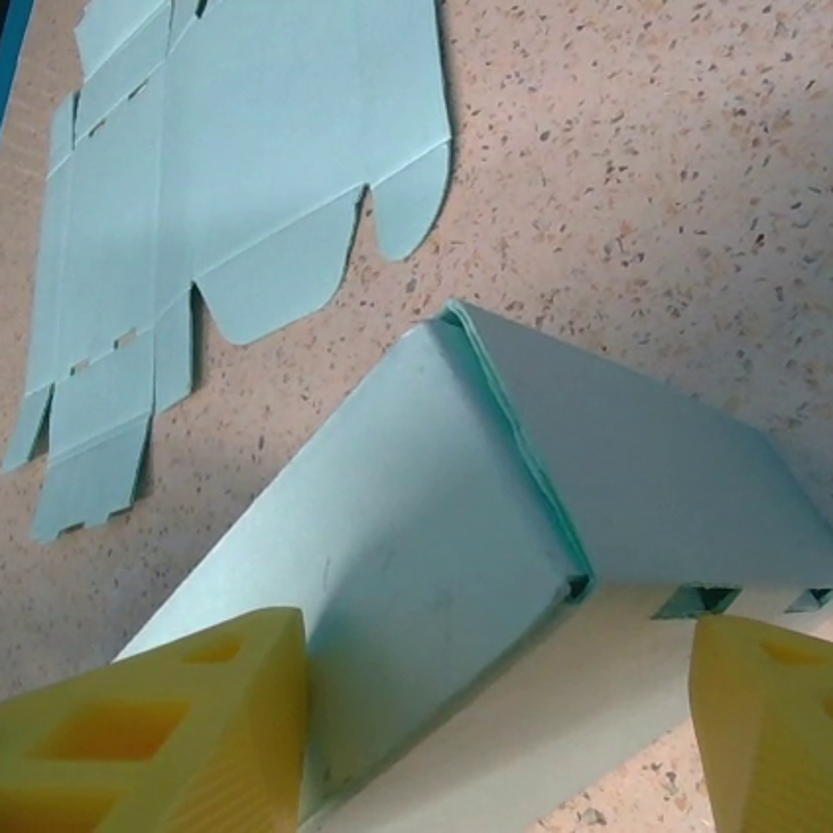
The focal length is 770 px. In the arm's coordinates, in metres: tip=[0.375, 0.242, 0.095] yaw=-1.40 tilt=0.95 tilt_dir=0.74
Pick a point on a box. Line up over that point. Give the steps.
Box: at (491, 518)
Spot straight below the gripper: (504, 654)
Error right in the image ~ 0.011 m
Error up in the image ~ 0.014 m
Image right, in the arm's axes = (cos(yaw), sin(yaw)) = (cos(-1.40), sin(-1.40)) = (0.170, -0.985)
Image up, in the arm's axes = (-sin(yaw), cos(yaw)) = (0.985, 0.170)
Move = error right * image right + error up * image up = 0.011 * (0.170, -0.985) + 0.014 * (0.985, 0.170) = (0.016, -0.008) m
New position = tip + move = (0.375, 0.242) + (0.016, -0.008) = (0.391, 0.234) m
Distance to move = sqrt(0.016**2 + (-0.008)**2) = 0.018 m
Lined up to begin with (within 0.02 m)? 0.018 < 0.02, so yes
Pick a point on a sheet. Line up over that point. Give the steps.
Sheet: at (195, 182)
Spot straight below the gripper: (504, 654)
Error right in the image ~ -0.234 m
Error up in the image ~ 0.190 m
Image right, in the arm's axes = (cos(yaw), sin(yaw)) = (cos(-1.40), sin(-1.40)) = (0.170, -0.985)
Image up, in the arm's axes = (-sin(yaw), cos(yaw)) = (0.985, 0.170)
Move = error right * image right + error up * image up = -0.234 * (0.170, -0.985) + 0.190 * (0.985, 0.170) = (0.147, 0.263) m
New position = tip + move = (0.375, 0.242) + (0.147, 0.263) = (0.522, 0.505) m
Distance to move = sqrt(0.147**2 + 0.263**2) = 0.301 m
Lined up to begin with (within 0.02 m)? 0.301 >= 0.02, so no
